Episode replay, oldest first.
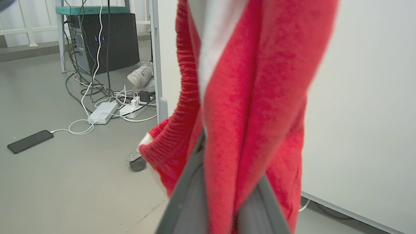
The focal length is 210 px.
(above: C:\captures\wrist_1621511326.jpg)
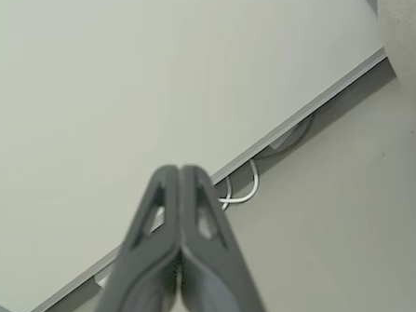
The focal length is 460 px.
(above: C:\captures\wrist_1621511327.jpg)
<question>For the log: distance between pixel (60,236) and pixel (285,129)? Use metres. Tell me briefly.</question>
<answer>It's about 0.472 meters.</answer>
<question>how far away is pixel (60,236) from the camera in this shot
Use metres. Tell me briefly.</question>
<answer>It's about 0.872 meters away.</answer>
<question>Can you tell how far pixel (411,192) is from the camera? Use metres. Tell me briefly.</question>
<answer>Roughly 0.657 meters.</answer>
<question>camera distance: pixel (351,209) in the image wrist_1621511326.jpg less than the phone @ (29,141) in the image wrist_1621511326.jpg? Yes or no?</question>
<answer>Yes</answer>
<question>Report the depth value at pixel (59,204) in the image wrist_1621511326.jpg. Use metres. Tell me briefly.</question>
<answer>Depth: 0.719 meters.</answer>
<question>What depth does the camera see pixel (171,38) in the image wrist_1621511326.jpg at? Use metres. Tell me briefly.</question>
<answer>The depth is 0.738 meters.</answer>
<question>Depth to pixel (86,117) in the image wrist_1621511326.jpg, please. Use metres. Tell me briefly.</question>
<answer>That's 1.196 meters.</answer>
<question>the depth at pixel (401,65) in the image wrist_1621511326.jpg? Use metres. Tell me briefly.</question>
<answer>It's about 0.407 meters away.</answer>
